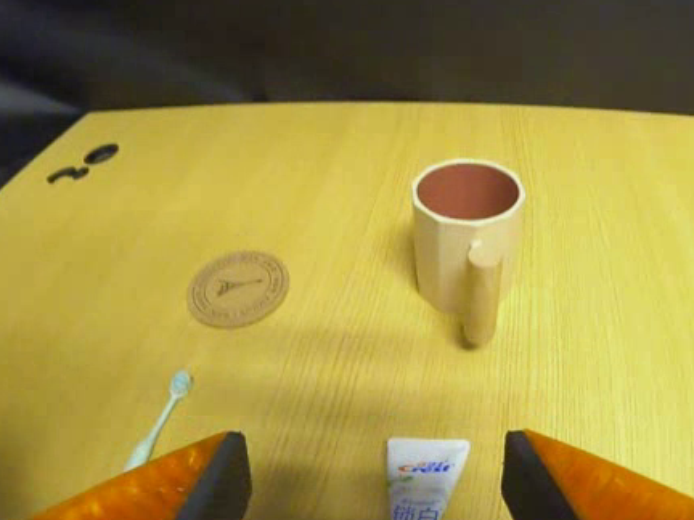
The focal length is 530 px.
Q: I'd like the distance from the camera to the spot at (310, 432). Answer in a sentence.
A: The z-distance from the camera to the spot at (310, 432) is 31.9cm.
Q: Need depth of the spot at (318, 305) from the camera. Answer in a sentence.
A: In camera coordinates, the spot at (318, 305) has a depth of 40.4cm.
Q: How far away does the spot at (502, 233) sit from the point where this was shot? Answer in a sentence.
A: The distance from the camera to the spot at (502, 233) is 32.0cm.
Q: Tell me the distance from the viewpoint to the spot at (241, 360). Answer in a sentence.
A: In this image, the depth of the spot at (241, 360) is roughly 37.2cm.
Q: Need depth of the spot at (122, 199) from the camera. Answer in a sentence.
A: The camera's distance to the spot at (122, 199) comes out to 56.6cm.
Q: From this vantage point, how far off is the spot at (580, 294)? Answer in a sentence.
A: In this image, the depth of the spot at (580, 294) is roughly 37.0cm.
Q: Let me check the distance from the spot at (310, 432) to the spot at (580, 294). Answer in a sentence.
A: The distance from the spot at (310, 432) to the spot at (580, 294) is 23.1cm.
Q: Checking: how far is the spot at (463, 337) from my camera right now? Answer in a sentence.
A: The spot at (463, 337) has a depth from the camera of 36.0cm.
